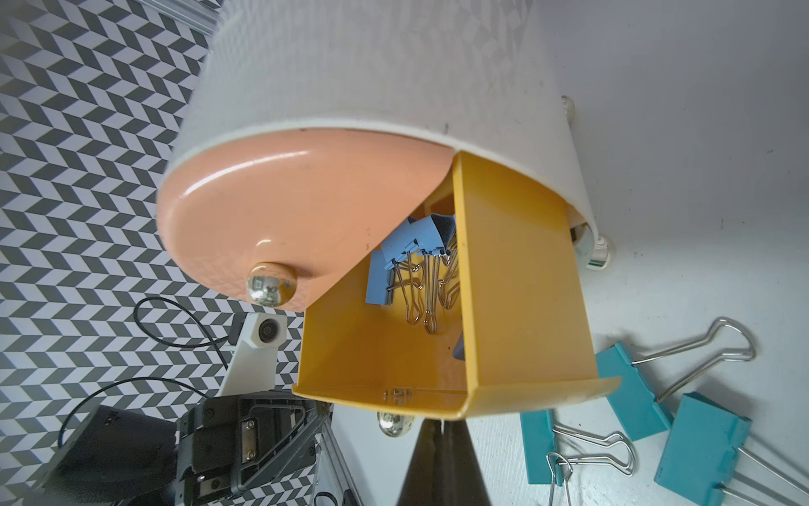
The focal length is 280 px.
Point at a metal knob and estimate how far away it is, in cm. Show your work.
Position in the image: (271, 280)
Edges: (268, 306), (275, 263)
Apparent size = sqrt((275 - 268)**2 + (306 - 263)**2) = 44 px
True size ~ 1.8 cm
Depth = focal length * true size / apparent size = 280 * 1.8 / 44 = 11.5 cm
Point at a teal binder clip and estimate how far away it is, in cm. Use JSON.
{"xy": [644, 417], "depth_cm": 16.3}
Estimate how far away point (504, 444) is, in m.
0.25
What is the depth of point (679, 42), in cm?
18.5
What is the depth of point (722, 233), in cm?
15.3
